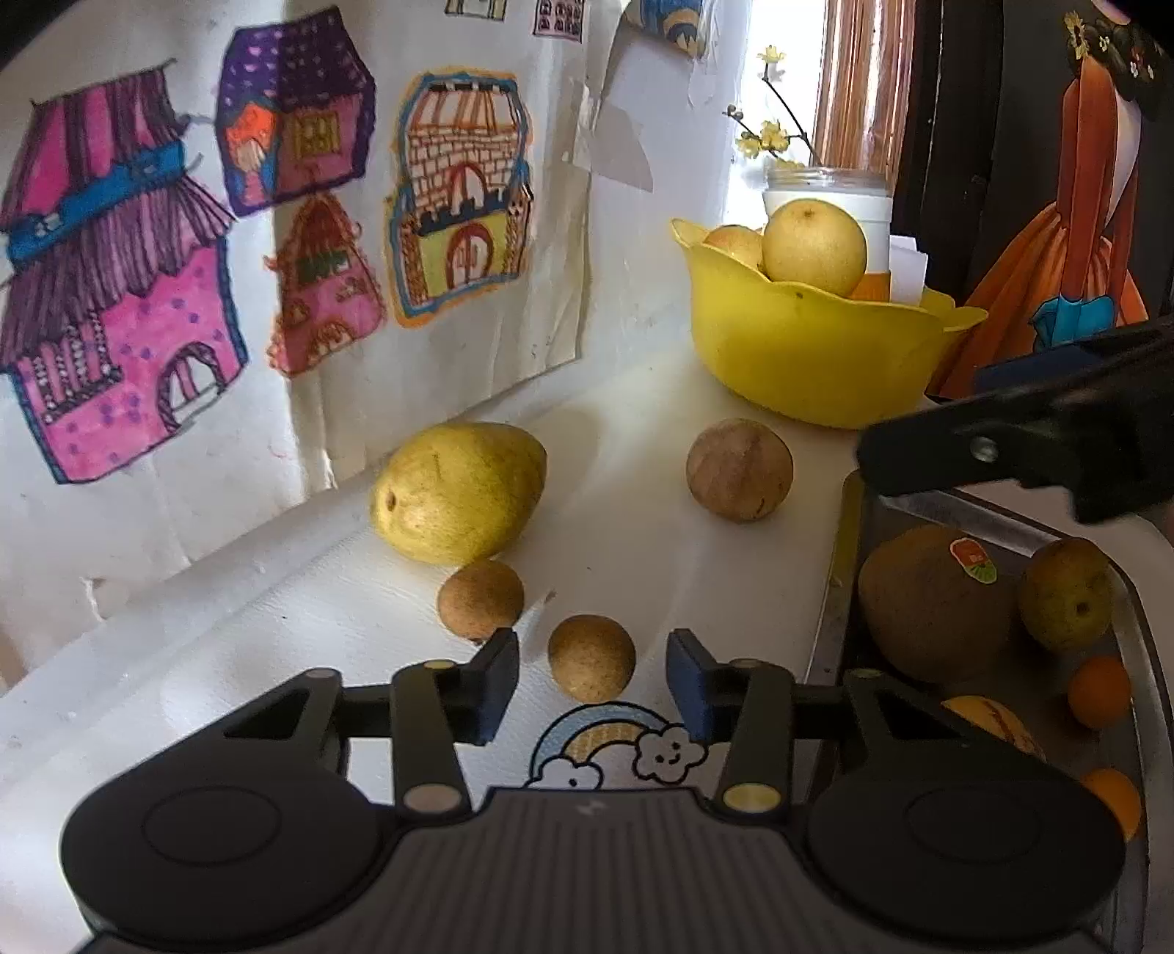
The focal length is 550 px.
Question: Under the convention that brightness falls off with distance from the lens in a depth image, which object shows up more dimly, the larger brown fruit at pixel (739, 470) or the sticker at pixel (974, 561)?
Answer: The larger brown fruit.

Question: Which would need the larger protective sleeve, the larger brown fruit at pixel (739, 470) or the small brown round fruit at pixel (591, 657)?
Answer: The larger brown fruit.

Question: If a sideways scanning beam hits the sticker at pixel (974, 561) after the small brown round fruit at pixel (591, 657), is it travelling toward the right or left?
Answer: Right.

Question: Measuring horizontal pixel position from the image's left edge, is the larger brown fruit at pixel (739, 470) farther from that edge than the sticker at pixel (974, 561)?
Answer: No.

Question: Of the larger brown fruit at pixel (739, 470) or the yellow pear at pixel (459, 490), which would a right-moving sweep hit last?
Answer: The larger brown fruit.

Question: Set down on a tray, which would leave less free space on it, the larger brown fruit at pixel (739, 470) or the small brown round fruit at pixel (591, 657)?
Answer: The larger brown fruit.

